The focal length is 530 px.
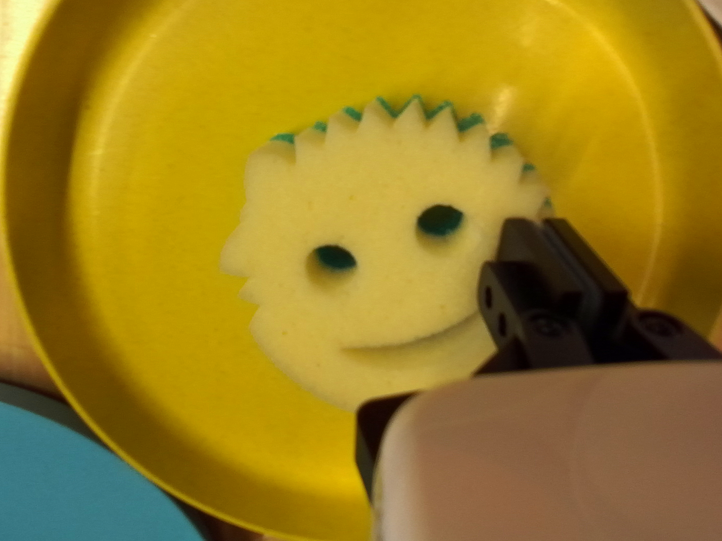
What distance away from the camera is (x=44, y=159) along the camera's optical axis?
0.171 metres

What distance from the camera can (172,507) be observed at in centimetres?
21.5

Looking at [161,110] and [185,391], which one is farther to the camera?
[185,391]

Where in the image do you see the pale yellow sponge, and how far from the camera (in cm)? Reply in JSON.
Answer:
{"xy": [384, 271], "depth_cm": 16.2}

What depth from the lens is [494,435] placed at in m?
0.072

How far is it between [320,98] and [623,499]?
0.150 m

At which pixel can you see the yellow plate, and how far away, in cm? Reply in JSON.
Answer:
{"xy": [162, 401], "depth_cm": 21.9}

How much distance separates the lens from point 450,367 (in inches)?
6.86

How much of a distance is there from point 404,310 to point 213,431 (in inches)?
4.51

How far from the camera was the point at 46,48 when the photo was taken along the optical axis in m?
0.150

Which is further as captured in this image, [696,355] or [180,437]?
[180,437]

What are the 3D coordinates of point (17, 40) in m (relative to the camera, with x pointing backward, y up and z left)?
(-0.169, 0.077, 0.115)

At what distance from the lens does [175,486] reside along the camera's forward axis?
0.212 meters

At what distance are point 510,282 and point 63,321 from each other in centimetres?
15.9

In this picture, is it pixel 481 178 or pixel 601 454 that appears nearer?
pixel 601 454

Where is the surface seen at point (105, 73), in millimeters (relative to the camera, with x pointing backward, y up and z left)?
(-170, 66, 85)

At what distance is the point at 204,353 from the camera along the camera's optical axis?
0.699ft

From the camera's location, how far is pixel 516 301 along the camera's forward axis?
0.130m

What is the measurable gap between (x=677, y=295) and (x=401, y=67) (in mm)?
131
